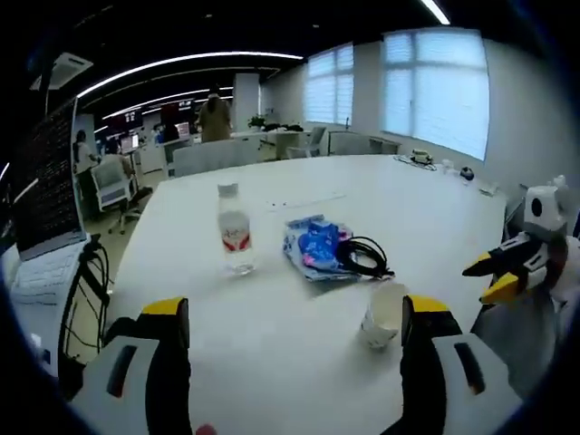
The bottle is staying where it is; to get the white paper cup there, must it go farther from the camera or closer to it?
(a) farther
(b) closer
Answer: (a)
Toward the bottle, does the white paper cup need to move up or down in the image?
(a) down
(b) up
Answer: (b)
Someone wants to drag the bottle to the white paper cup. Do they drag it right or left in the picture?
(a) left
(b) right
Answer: (b)
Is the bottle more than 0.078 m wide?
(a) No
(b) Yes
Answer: (a)
